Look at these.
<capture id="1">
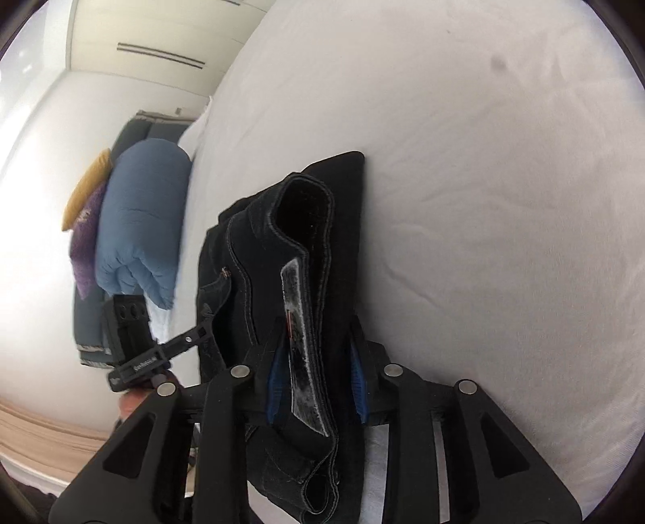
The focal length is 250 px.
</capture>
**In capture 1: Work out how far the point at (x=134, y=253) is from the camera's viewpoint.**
84.1 cm

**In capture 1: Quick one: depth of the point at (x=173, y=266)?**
96.1 cm

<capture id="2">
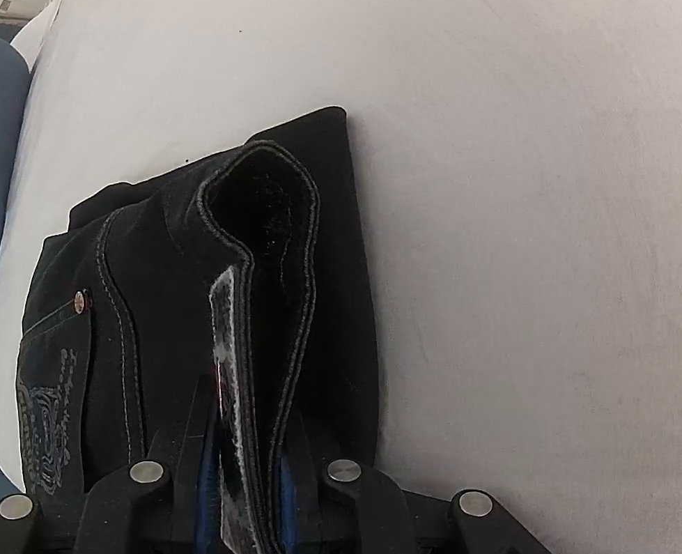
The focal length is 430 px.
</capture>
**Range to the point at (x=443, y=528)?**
7.3 cm

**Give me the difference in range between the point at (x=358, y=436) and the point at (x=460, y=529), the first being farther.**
5.5 cm

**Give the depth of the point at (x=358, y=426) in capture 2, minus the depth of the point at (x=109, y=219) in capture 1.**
-74.7 cm

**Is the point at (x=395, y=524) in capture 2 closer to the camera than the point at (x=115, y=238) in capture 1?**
yes

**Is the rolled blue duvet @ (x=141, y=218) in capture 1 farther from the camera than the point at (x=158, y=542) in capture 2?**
yes

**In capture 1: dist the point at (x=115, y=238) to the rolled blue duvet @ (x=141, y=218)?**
15.6 cm

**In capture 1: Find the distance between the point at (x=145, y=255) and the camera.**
86.5 cm

